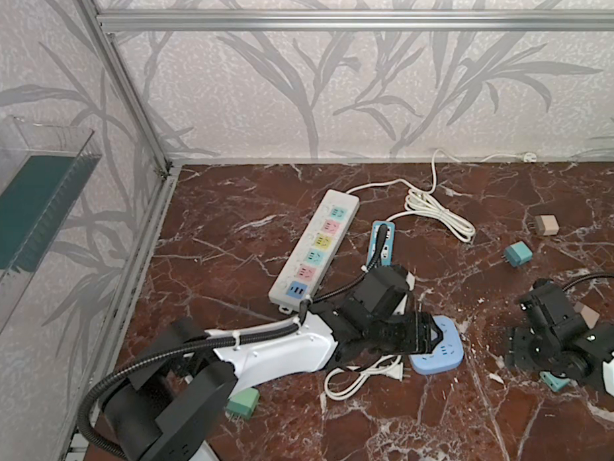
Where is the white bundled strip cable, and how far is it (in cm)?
(421, 202), 112.3 cm
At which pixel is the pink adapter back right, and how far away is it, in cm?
(546, 224), 109.0 cm
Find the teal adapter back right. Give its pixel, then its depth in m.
(517, 254), 1.042 m
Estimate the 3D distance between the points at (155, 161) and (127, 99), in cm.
19.5
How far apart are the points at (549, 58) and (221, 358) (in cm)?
92.8
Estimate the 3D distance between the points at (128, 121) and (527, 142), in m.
0.981
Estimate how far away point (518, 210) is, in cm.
116.2
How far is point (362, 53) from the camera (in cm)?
106.0
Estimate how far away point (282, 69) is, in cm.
109.0
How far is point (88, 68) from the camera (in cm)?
98.5
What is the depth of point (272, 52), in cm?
104.6
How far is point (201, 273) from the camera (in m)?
1.050
